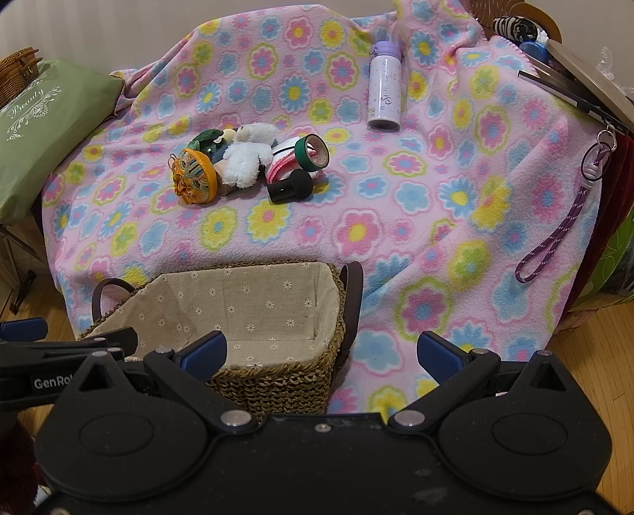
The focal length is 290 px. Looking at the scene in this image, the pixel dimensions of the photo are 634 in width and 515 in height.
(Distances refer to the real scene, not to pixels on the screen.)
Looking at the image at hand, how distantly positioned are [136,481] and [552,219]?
1.085 feet

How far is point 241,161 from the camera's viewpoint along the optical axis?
0.362 meters

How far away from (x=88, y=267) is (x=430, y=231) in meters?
0.479

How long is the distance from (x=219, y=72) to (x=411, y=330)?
0.617 m

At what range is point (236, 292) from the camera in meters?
0.345

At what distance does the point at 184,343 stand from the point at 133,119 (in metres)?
0.575

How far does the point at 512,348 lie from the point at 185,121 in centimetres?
69.6

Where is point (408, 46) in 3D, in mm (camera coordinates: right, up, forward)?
(164, 424, 450)

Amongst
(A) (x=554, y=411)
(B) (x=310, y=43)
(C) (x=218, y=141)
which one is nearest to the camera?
(A) (x=554, y=411)

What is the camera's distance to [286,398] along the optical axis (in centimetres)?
19.3

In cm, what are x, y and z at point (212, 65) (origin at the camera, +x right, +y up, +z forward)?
(-24.4, 42.5, 50.2)

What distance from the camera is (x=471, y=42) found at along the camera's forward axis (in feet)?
1.267

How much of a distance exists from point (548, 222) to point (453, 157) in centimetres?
21.3

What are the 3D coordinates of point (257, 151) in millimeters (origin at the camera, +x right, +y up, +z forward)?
(-91, 149, 372)

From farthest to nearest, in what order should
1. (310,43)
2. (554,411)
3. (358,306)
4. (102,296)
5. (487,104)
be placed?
(310,43), (102,296), (487,104), (358,306), (554,411)

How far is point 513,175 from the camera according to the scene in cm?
23.7

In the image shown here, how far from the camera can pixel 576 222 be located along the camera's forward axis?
202 millimetres

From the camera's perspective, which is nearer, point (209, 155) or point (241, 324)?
point (241, 324)

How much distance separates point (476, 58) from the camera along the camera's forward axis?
13.35 inches

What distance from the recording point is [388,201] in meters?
0.364

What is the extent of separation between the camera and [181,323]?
352 millimetres

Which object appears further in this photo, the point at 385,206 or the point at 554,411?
the point at 385,206

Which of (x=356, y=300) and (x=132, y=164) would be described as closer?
(x=356, y=300)
